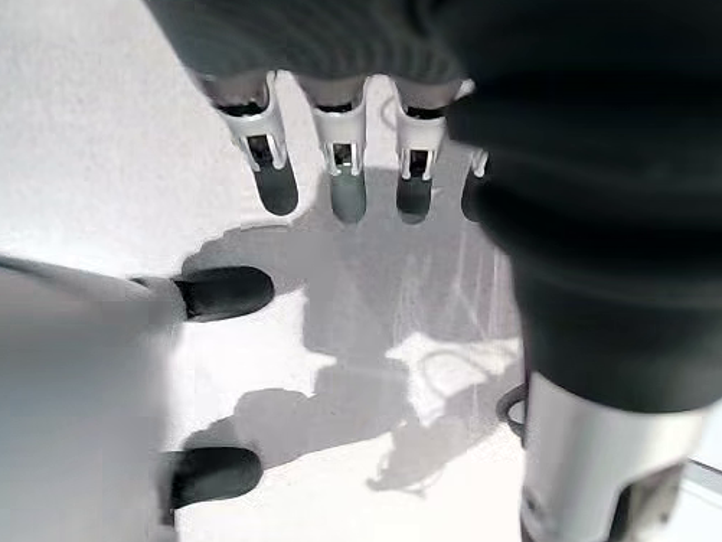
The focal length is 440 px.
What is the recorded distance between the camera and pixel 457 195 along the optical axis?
79.1 centimetres

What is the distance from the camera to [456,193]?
2.591ft

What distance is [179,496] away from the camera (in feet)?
1.85

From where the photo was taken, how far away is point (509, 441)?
2.564 ft

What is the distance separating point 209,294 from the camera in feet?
2.00

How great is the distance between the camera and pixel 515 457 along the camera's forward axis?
78.4cm

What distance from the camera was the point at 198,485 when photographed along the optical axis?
0.57 m
